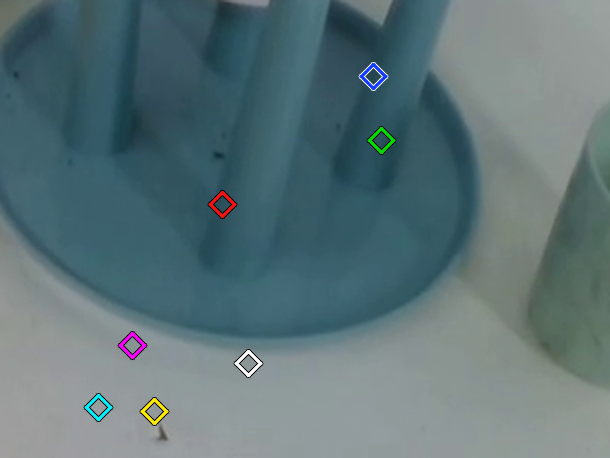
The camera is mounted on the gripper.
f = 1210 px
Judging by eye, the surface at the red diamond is 15.7 inches from the camera.
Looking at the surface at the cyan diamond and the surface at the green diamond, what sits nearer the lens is the surface at the cyan diamond.
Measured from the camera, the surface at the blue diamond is 16.9 inches away.
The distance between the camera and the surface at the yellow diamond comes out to 15.1 inches.
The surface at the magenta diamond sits 15.6 inches from the camera.
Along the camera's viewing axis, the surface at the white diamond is 15.8 inches out.
